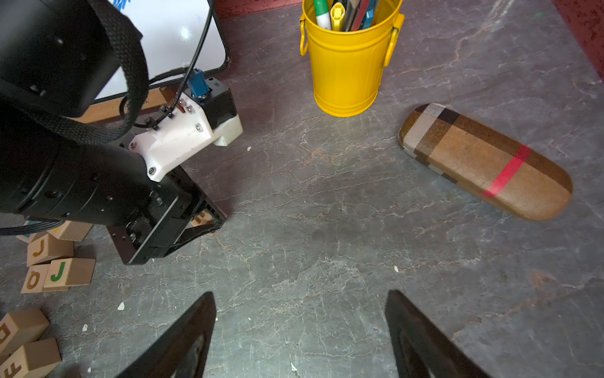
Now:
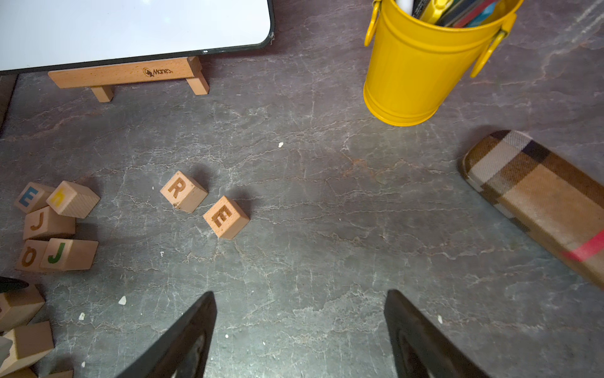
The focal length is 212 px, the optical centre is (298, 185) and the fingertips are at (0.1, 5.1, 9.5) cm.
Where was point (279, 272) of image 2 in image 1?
[257, 256]
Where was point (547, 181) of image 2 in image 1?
[459, 138]
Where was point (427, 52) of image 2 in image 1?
[343, 52]
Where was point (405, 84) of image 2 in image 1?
[337, 80]
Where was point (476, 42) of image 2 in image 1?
[376, 39]
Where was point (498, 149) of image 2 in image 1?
[420, 119]
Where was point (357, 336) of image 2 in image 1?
[329, 296]
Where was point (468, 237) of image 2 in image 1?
[412, 197]
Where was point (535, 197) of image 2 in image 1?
[452, 152]
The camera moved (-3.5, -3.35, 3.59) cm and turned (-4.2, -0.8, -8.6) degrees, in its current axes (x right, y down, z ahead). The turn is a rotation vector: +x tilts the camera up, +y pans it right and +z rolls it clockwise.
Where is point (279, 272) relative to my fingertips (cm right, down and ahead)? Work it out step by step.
In image 1: (257, 256)
Lens distortion: small
Without the rotation = (257, 256) rotated by (4.2, 0.8, 8.6) degrees = (252, 232)
Disparity in y = 232 - 272 = -40 px
Pixels from centre = 232 - 185 = 47 px
Depth = (focal length * move down - pixels from centre * move ahead) / disparity = (212 * (-3.35) - 47 * 3.59) / (-40) = (-710.2 - 168.73) / (-40) = -878.93 / (-40) = 22.0 cm
Right of the camera ~ -1.9 cm
Down from the camera ~ 8.5 cm
Offset = (right, down, depth) - fingertips = (-1.9, 8.5, 22.0) - (0.1, 5.1, 9.5) = (-2.0, 3.4, 12.5) cm
Between the fingers? no
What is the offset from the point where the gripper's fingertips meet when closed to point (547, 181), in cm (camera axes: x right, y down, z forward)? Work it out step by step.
In image 1: (459, 138)
Lens distortion: small
Without the rotation = (459, 138) rotated by (4.2, 0.8, 8.6) degrees = (473, 147)
Disparity in x = 473 - 547 = -74 px
Pixels from centre = 473 - 298 = 175 px
Depth = (focal length * move right - pixels from centre * move ahead) / disparity = (212 * (-3.5) - 175 * 3.59) / (-74) = (-742 - 628.25) / (-74) = -1370.25 / (-74) = 18.5 cm
Right of the camera ~ 21.8 cm
Down from the camera ~ -0.2 cm
Offset = (right, down, depth) - fingertips = (21.8, -0.2, 18.5) - (0.1, 5.1, 9.5) = (21.7, -5.3, 9.0) cm
Between the fingers? no
